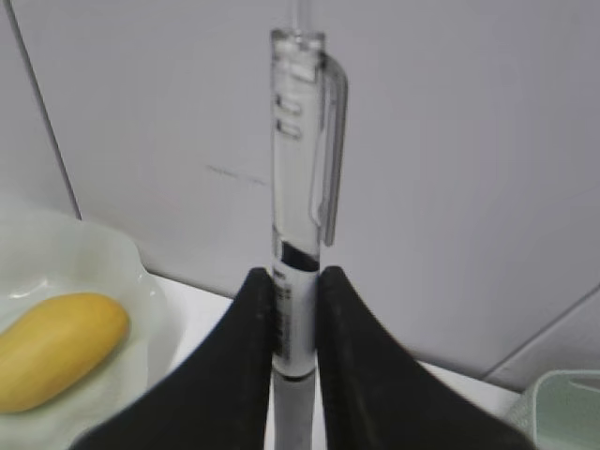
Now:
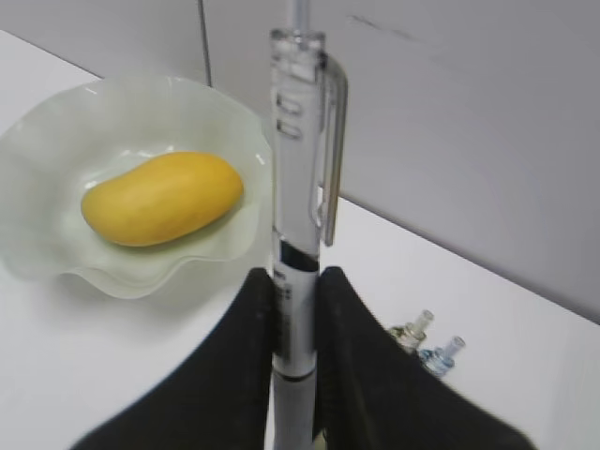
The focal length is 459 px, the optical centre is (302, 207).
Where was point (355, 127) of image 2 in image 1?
[231, 245]
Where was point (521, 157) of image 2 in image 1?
[374, 265]
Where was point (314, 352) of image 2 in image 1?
moved
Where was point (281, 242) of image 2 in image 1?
moved
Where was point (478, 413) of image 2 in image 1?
on the gripper
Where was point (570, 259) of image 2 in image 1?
[427, 330]
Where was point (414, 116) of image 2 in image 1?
hidden
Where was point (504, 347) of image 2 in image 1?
hidden
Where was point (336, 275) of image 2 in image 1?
on the gripper
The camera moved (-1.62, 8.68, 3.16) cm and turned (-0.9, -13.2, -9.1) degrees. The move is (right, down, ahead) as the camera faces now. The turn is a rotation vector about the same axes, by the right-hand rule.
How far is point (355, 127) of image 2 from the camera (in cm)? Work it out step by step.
In image 1: (231, 245)
Lens distortion: small
Corrected for the turn = (231, 245) rotated by (0.9, 13.2, 9.1) degrees = (332, 234)
Shift in y = 234 - 127 = 107 px
Pixels from centre = 234 - 207 = 27 px
Depth = (focal length × move down - pixels from centre × move ahead) / shift = (459 × 8.68 - 27 × 3.16) / 107 = (3984.12 - 85.32) / 107 = 3898.8 / 107 = 36.4 cm
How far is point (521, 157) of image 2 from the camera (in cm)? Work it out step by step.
In image 1: (374, 265)
Lens distortion: small
Corrected for the turn = (374, 265) rotated by (0.9, 13.2, 9.1) degrees = (477, 281)
Shift in y = 281 - 157 = 124 px
Pixels from centre = 281 - 207 = 74 px
Depth = (focal length × move down - pixels from centre × move ahead) / shift = (459 × 8.68 - 74 × 3.16) / 124 = (3984.12 - 233.84) / 124 = 3750.28 / 124 = 30.2 cm
